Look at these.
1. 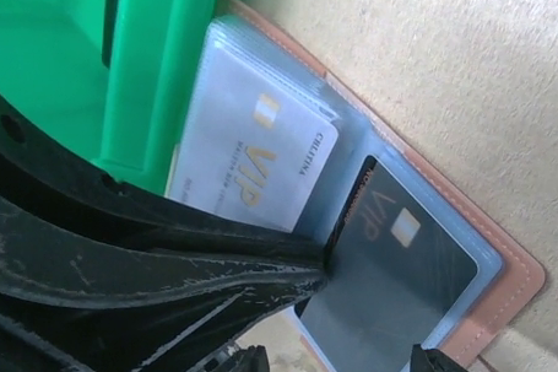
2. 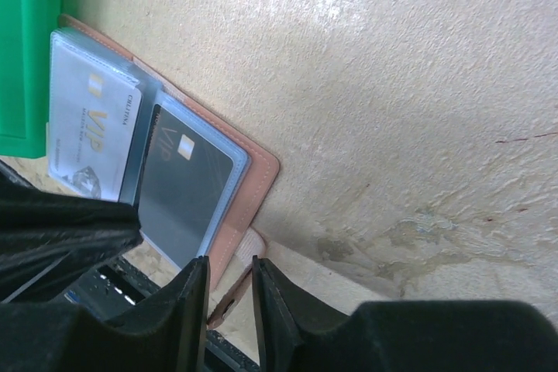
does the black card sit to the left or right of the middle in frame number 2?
left

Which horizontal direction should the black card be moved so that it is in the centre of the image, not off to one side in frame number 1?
left

